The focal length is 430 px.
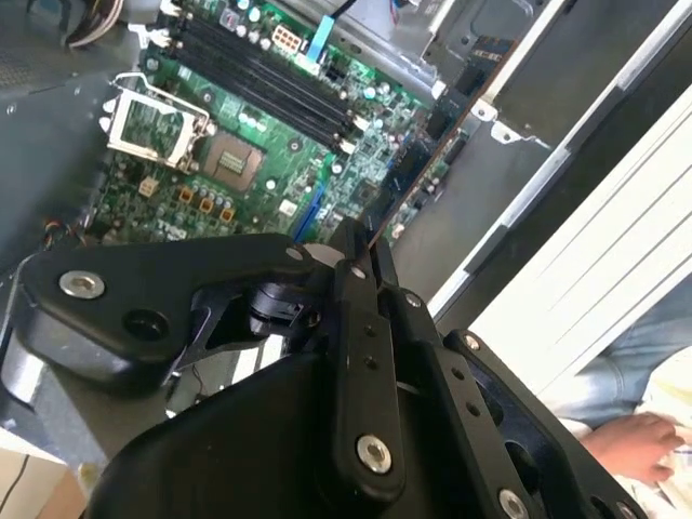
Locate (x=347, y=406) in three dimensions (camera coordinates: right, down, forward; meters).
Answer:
(0.000, 0.024, 0.068)

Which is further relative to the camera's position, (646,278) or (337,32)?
(646,278)

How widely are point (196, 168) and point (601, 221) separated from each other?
0.374 meters

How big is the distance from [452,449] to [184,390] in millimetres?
269

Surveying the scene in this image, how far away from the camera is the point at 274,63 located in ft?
1.017

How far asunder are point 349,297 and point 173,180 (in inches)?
11.90

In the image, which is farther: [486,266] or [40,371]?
[486,266]

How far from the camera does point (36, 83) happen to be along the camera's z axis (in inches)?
8.99

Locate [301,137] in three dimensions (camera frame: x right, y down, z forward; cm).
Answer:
(-3.6, -9.8, 34.5)

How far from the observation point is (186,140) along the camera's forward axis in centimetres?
33.5

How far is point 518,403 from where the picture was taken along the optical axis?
0.096 metres

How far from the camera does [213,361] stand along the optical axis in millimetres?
342

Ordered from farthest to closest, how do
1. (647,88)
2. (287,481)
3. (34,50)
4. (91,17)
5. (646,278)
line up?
(646,278)
(91,17)
(34,50)
(647,88)
(287,481)

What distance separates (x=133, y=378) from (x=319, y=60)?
0.295 metres

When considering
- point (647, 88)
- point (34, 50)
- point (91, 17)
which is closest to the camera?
point (647, 88)

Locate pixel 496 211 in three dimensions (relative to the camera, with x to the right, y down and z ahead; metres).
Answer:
(0.095, -0.030, 0.267)

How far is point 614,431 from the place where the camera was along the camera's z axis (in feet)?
2.727

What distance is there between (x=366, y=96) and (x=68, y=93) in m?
0.198

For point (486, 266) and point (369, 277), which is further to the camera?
point (486, 266)

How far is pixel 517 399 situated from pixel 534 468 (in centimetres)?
1.4

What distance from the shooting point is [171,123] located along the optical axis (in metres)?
0.336

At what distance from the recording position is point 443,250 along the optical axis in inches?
12.18

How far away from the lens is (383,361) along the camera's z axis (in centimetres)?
8.4
